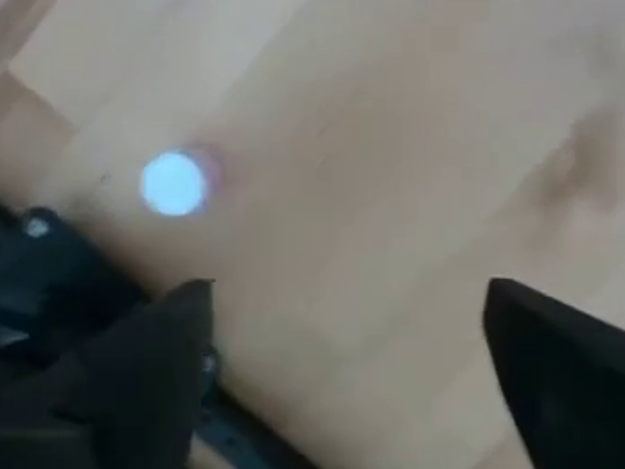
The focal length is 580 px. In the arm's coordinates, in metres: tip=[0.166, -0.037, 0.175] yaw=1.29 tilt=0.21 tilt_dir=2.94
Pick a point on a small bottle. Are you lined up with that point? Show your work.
Small bottle: pixel (176, 180)
Spot straight below the gripper: (320, 191)
Offset right in the picture: about -0.062 m
Offset up in the picture: about 0.012 m
Picture right, in the arm's axes = (cos(yaw), sin(yaw)) = (cos(1.29), sin(1.29)) = (0.277, 0.961)
Picture up, in the arm's axes = (-sin(yaw), cos(yaw)) = (-0.961, 0.277)
Move = offset right * picture right + offset up * picture up = -0.062 * (0.277, 0.961) + 0.012 * (-0.961, 0.277) = (-0.029, -0.056) m
Goal = tip + move = (0.166, -0.037) + (-0.029, -0.056) = (0.137, -0.093) m
Length of the move = sqrt((-0.029)^2 + (-0.056)^2) = 0.063 m
Lined up (within 0.02 m)? 0.063 >= 0.02, so no
